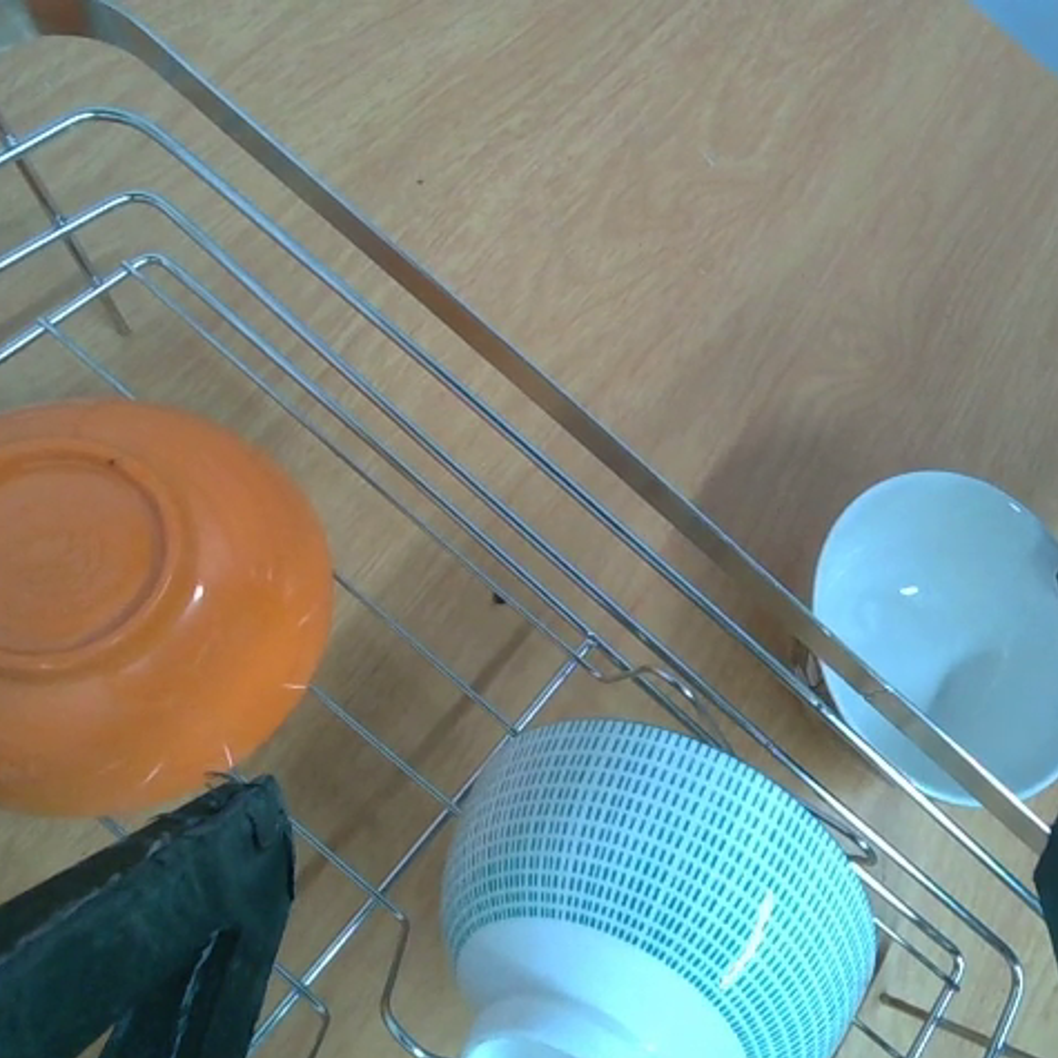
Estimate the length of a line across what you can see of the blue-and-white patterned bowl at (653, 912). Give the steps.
Physical size ≈ 9.4 cm
Opposite edges: (444, 894), (865, 894)
Size in the image = 865 - 444 = 421 px
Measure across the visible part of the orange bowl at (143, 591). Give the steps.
Physical size ≈ 10.6 cm
Opposite edges: (142, 404), (142, 807)
Size in the image = 807 - 404 = 403 px
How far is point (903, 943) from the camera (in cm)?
31.4
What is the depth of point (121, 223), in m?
0.307
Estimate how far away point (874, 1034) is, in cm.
30.4
